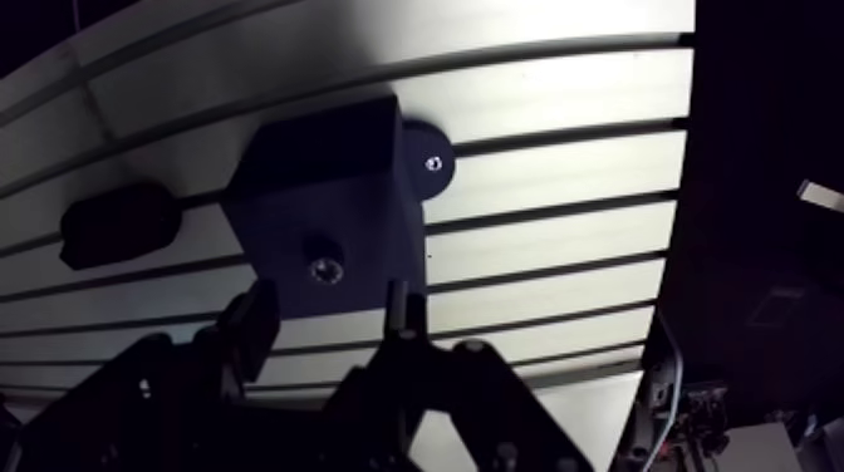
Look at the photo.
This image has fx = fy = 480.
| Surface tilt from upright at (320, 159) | 0° |
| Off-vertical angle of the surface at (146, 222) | 77° |
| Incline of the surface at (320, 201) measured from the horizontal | 1° |
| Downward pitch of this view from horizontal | 50° |
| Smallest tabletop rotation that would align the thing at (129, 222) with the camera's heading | 81° |
